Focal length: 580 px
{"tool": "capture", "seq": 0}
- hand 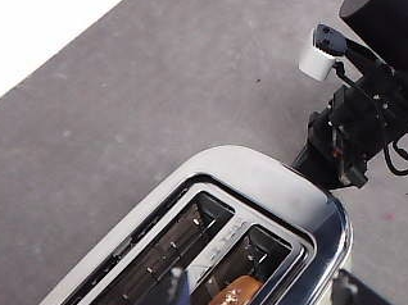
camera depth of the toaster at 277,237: 40.6 centimetres
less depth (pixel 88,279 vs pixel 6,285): pixel 88,279
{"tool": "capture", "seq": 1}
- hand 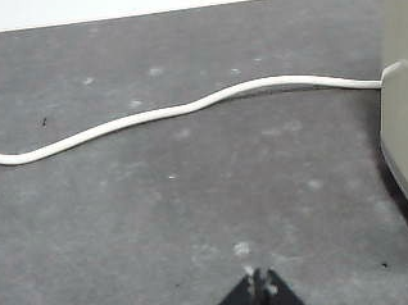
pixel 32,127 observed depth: 50.7 centimetres
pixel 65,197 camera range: 40.4 centimetres
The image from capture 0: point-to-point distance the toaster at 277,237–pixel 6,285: 35.9 centimetres
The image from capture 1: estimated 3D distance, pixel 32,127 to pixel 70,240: 17.6 centimetres
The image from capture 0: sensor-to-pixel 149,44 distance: 85.0 centimetres
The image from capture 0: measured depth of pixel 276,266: 41.3 centimetres
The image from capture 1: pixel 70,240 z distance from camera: 36.0 centimetres
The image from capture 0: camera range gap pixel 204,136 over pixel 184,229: 26.6 centimetres
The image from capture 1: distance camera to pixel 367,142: 40.5 centimetres
